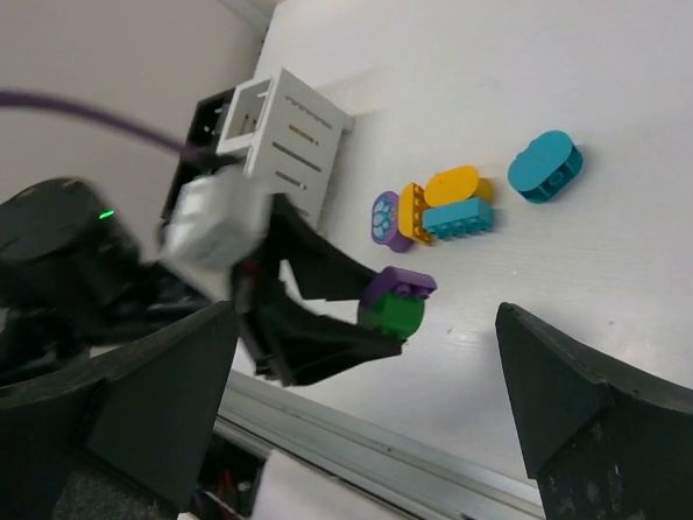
Query: Measured only along the gripper's pointing direction, how far away from the fingertips is the green lego at (394, 316)? Round it.
Result: ~9 cm
Query: distance from fingertips to the round purple lego at (384, 220)? Round it.
Result: ~35 cm
Query: Is the green lego at (394, 316) positioned to the left or right of the gripper in this frame?
Result: Right
